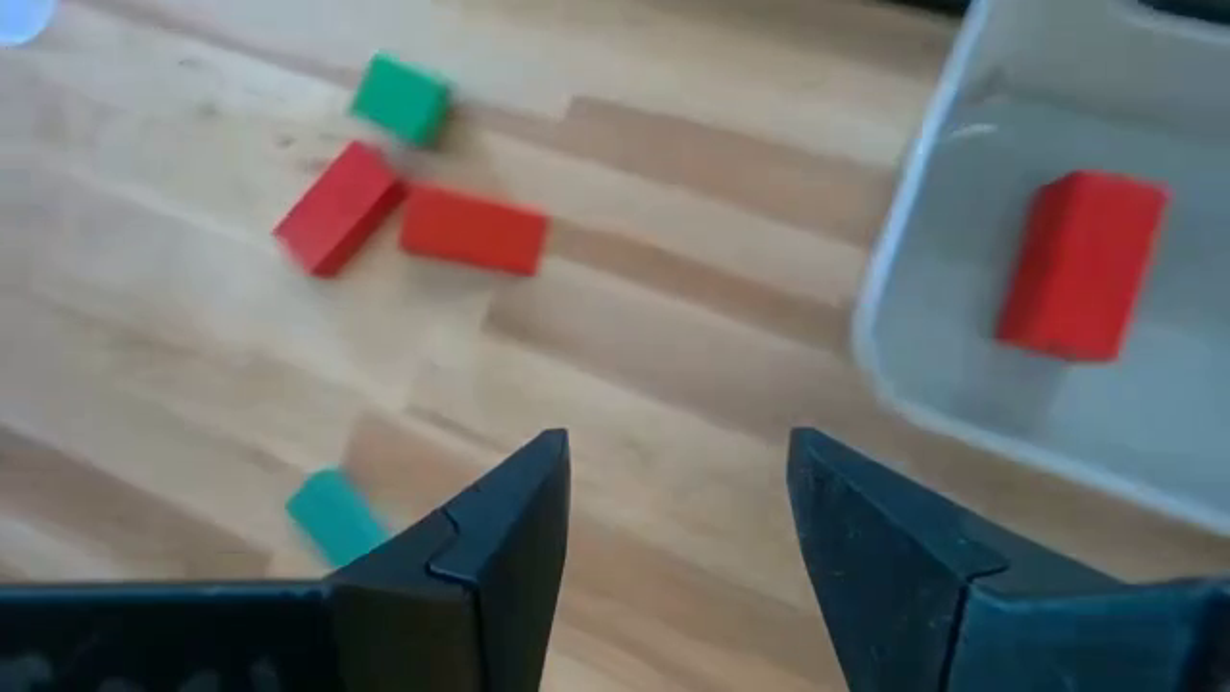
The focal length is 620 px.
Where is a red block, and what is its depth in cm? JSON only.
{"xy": [1096, 212], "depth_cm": 21.2}
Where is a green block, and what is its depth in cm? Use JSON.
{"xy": [404, 95], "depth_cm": 27.3}
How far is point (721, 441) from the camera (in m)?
0.265
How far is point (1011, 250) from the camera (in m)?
0.246
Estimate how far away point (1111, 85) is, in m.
0.220
